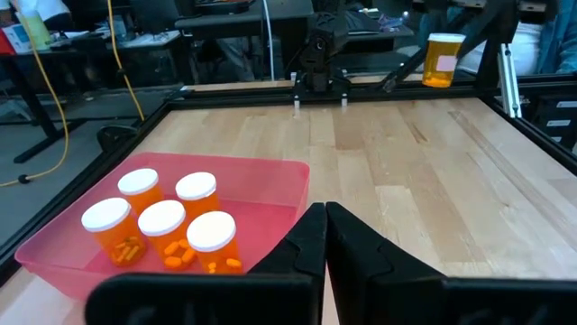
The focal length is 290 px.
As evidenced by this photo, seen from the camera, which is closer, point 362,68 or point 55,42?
point 362,68

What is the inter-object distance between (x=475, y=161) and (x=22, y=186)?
7.802ft

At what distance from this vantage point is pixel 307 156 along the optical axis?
0.498 meters

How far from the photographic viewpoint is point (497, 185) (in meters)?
0.406

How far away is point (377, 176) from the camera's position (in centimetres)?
44.0

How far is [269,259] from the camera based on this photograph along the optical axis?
64 millimetres

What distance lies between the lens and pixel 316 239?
73 millimetres

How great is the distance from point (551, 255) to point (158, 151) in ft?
1.937

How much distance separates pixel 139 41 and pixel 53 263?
5.888ft

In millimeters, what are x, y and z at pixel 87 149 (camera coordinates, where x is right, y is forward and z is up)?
(-1512, 2140, 116)

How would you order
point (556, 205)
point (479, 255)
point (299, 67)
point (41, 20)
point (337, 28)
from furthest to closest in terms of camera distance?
point (41, 20)
point (299, 67)
point (337, 28)
point (556, 205)
point (479, 255)

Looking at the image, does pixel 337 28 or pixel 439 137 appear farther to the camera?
pixel 337 28

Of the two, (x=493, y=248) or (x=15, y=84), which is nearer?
(x=493, y=248)

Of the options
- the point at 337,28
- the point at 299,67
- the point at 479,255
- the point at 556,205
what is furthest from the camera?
the point at 299,67

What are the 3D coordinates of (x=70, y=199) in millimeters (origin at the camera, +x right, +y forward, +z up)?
(-314, 411, -48)

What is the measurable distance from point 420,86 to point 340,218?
0.668 meters

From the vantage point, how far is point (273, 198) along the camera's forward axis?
1.308 ft

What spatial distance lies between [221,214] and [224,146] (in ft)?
0.860

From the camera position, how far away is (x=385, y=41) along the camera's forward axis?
939 millimetres

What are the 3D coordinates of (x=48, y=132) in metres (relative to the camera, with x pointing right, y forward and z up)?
(-1.868, 2.218, 0.252)

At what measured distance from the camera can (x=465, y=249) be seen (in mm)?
327

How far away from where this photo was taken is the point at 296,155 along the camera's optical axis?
1.644 feet

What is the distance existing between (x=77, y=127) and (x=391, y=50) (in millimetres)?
2598
